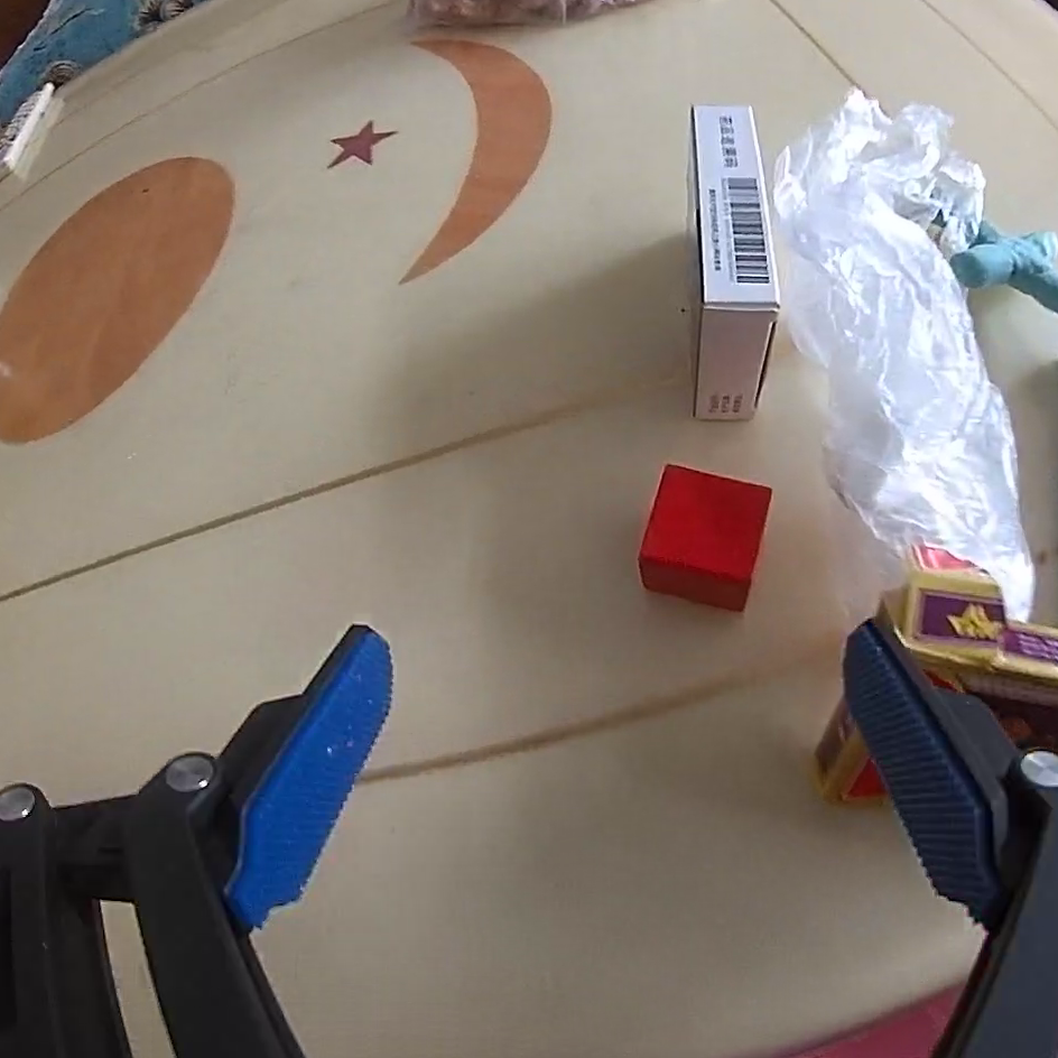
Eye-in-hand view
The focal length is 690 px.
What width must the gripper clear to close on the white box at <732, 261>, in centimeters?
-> 1.9 cm.
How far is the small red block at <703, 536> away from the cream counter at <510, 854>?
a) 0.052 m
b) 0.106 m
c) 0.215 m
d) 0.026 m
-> b) 0.106 m
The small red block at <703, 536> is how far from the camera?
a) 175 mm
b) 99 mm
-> a) 175 mm
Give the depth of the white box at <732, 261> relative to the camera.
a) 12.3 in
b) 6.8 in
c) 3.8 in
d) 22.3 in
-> b) 6.8 in
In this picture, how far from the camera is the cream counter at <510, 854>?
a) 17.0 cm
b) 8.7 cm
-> a) 17.0 cm
